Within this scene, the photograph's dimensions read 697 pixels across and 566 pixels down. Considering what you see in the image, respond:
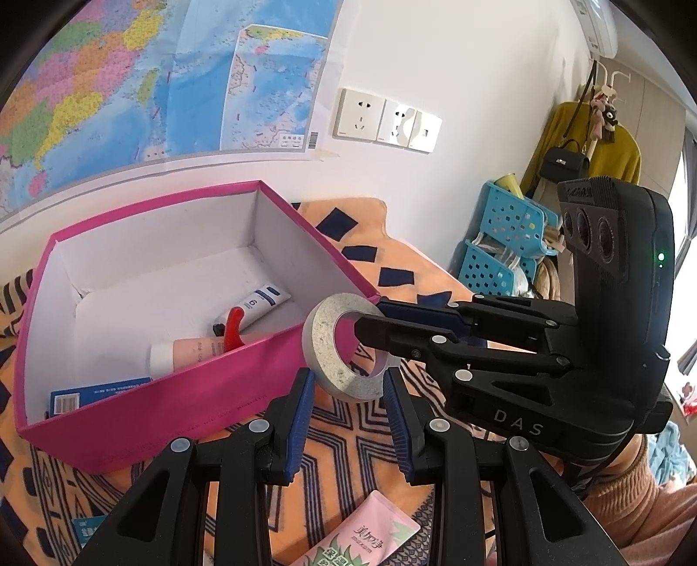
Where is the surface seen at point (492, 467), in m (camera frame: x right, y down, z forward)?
(0.042, 0.048, 0.061)

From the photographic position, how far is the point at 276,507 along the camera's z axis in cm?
15.8

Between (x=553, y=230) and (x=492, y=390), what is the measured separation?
1005mm

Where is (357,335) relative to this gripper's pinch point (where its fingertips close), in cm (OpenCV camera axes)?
(0.5, -1.9, 1.7)

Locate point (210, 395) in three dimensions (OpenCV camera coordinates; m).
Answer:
(-0.089, 0.057, 0.149)

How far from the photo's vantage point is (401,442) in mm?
79

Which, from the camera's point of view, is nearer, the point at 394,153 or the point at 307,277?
the point at 307,277

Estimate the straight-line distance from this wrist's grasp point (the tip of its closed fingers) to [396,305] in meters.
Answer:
0.052

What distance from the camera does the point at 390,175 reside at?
0.485 metres

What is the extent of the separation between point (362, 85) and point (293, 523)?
54.3cm

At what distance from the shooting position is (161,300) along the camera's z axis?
265 millimetres

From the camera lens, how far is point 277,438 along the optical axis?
74 millimetres

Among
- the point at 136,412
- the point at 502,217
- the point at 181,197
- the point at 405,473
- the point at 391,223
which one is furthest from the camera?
the point at 502,217

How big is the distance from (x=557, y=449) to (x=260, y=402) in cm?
20.2

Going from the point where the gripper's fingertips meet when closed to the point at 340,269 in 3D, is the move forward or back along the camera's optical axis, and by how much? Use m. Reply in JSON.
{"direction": "forward", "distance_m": 0.104}

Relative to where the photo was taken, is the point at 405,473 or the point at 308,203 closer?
the point at 405,473

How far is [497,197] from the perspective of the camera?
69.1cm

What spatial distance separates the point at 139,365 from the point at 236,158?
0.286m

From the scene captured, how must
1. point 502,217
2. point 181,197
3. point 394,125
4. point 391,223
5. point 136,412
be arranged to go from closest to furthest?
point 136,412, point 181,197, point 394,125, point 391,223, point 502,217

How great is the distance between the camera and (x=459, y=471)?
57 mm

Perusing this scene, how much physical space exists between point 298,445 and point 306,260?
0.717 feet

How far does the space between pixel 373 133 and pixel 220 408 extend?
45.4 centimetres

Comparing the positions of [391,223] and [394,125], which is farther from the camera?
[391,223]

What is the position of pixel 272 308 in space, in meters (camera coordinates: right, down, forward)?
(-0.089, 0.003, 0.302)

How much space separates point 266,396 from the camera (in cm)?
20.1

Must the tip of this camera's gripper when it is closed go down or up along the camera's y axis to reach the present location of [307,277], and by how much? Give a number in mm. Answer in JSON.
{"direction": "up", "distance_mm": 65}

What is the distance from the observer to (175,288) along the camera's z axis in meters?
0.283
